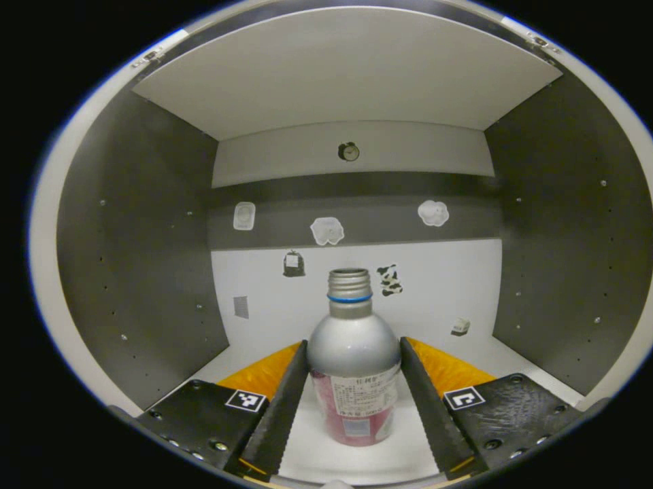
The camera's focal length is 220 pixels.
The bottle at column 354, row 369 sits 0.099 m from the camera.
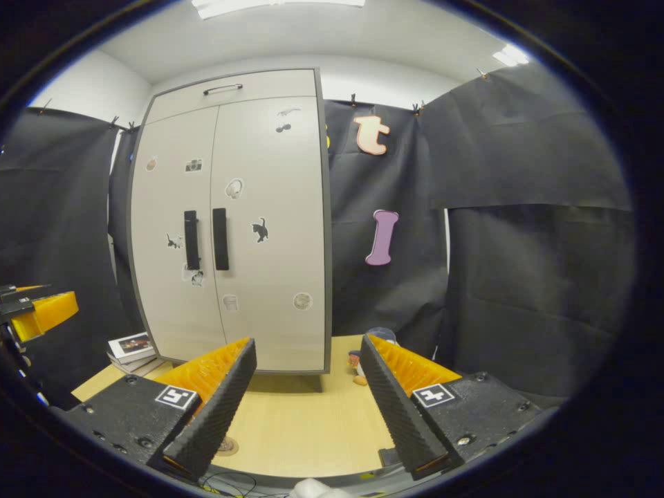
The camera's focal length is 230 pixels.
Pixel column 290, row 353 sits 0.495 m from the camera.
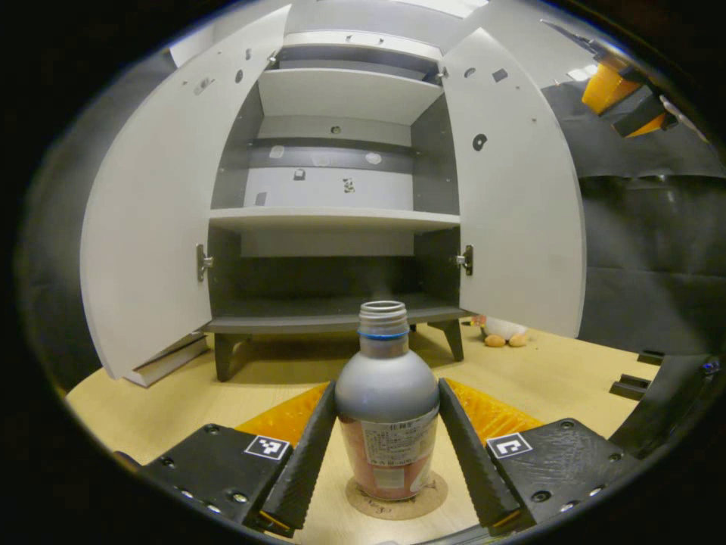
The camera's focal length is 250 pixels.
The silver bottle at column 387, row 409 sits 0.097 m from the camera.
